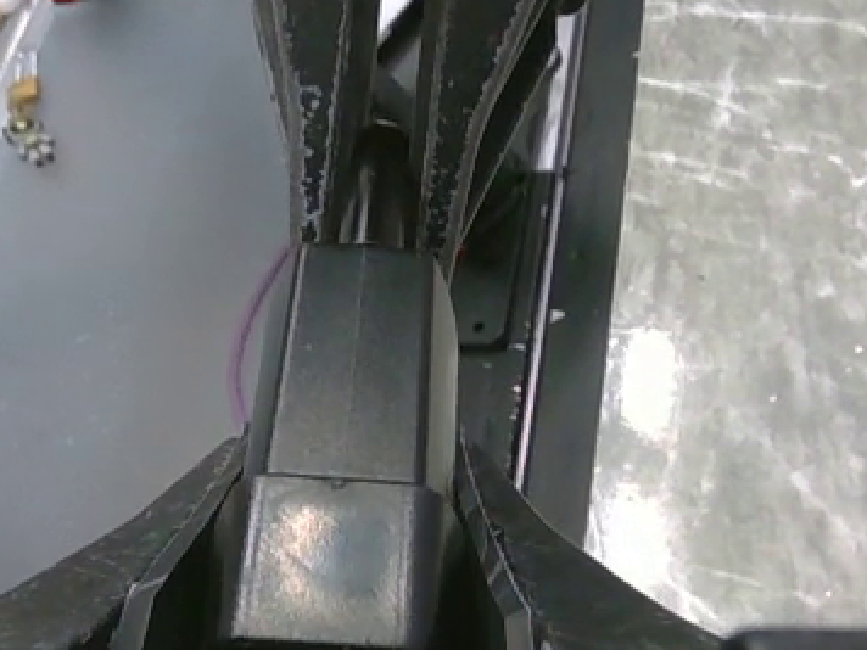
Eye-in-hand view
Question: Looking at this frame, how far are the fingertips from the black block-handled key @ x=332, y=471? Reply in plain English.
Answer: Distance from the fingertips to the black block-handled key @ x=332, y=471: 4.4 cm.

